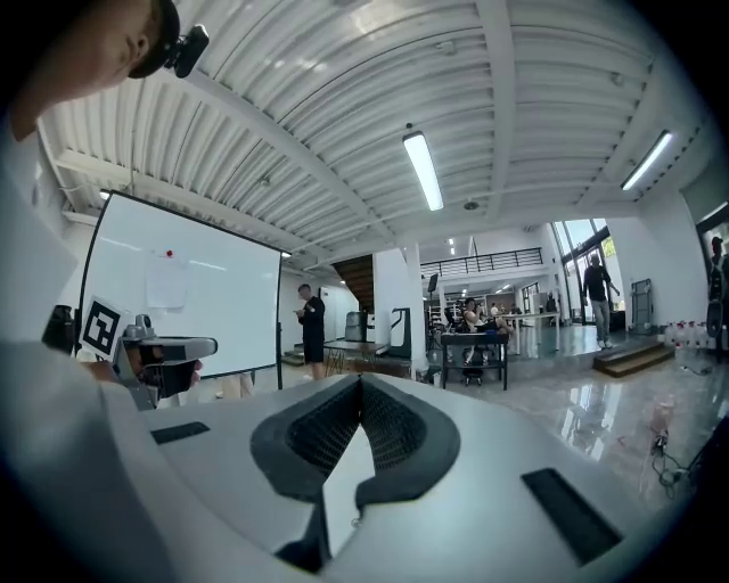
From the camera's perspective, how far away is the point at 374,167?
1.861m

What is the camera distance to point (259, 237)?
132.86 inches

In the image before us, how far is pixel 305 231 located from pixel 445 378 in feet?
12.428

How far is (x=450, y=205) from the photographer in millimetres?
2527

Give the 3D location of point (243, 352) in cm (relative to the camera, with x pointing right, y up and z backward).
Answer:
(-75.7, -42.5, -95.5)

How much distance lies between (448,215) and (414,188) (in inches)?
41.68

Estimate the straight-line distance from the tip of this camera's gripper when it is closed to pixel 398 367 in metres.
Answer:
3.467

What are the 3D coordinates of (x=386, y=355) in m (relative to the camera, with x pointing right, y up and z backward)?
(0.599, -1.546, -3.687)

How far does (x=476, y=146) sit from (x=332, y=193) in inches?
76.45

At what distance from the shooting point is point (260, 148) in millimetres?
1416

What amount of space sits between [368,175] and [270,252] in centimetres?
159.5

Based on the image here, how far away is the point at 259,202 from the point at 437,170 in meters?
2.612

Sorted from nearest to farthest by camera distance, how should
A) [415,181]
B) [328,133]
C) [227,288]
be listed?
[227,288]
[328,133]
[415,181]

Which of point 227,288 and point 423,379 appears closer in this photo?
point 227,288

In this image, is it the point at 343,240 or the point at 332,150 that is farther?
the point at 343,240

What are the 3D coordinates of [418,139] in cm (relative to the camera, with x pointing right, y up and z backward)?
(49.0, 123.4, -114.0)

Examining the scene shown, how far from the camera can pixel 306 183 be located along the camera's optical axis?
6.835 feet

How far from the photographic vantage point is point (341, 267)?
488.5 centimetres

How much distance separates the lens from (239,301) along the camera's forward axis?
98.8cm

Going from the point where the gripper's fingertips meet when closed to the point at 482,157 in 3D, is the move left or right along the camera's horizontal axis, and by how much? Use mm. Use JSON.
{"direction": "right", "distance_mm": 1453}

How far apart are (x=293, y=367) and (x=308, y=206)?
354.0 cm

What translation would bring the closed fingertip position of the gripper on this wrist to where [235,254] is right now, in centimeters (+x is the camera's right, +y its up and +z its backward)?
(-81.3, 26.7, -87.6)

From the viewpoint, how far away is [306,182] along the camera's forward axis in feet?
6.767

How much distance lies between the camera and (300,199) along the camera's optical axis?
2.401 metres

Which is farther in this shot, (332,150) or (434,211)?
(434,211)

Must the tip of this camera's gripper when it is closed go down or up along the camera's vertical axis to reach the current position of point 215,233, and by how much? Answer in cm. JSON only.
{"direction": "up", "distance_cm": 38.2}

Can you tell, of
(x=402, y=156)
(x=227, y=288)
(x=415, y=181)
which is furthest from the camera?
(x=415, y=181)
